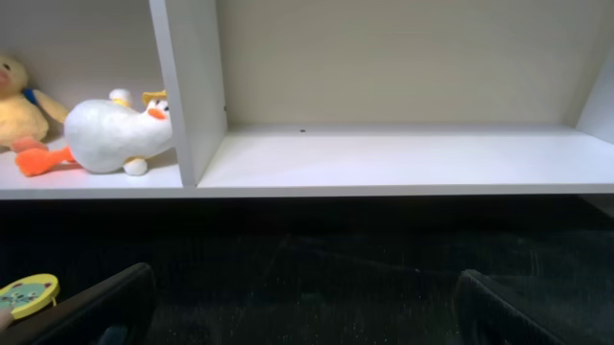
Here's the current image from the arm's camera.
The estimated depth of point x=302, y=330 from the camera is 27.4 centimeters.
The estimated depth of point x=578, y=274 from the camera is 32.7 centimeters.
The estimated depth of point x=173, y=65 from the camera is 27.2 centimeters.
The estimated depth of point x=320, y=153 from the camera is 39.2 centimeters.
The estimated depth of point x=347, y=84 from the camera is 45.4 centimeters.
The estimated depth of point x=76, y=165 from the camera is 34.7 centimeters.
